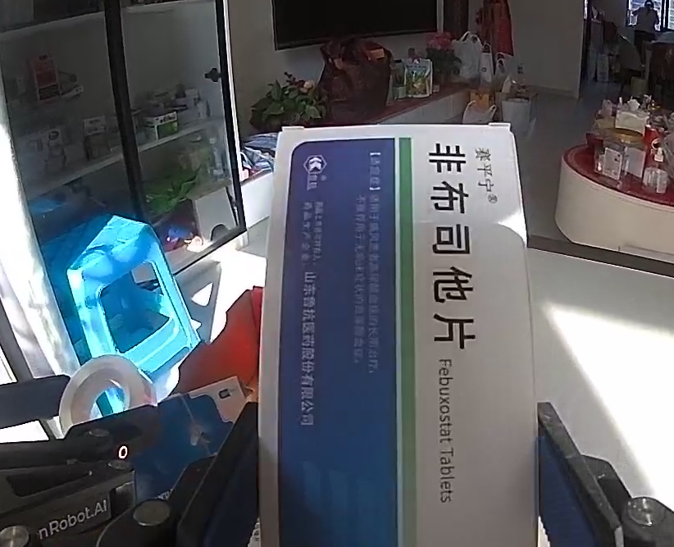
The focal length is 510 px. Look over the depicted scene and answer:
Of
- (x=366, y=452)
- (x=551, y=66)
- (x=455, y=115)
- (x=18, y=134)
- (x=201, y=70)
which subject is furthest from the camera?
(x=551, y=66)

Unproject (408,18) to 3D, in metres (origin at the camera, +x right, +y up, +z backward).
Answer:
(0.451, 1.734, -3.100)

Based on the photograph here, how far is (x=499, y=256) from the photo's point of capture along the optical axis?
0.113 meters

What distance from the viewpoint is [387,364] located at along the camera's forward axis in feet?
0.353

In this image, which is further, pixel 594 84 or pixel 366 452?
pixel 594 84

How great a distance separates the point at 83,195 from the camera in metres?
1.405

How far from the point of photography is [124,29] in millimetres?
1366

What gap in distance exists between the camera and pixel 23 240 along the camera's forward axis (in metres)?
0.865

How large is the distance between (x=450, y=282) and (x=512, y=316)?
0.016m

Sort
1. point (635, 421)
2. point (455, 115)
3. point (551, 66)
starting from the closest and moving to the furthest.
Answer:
1. point (635, 421)
2. point (455, 115)
3. point (551, 66)

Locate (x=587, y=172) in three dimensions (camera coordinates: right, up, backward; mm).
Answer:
(852, 354, -1562)

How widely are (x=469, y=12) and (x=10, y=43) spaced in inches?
154.28

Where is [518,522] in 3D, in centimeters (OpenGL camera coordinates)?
(3.8, -5.3, -9.3)

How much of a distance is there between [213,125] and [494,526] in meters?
1.901

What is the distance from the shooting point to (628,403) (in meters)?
0.409

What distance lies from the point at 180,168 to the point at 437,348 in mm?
1792

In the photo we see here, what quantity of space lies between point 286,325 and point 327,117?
2.433 m

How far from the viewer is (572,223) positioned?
1660mm

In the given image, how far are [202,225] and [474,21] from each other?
3357 millimetres

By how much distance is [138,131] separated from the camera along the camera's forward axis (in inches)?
61.06

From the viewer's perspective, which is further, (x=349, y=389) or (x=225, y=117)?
(x=225, y=117)

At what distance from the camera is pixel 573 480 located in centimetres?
8.1

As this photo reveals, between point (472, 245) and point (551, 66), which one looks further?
point (551, 66)
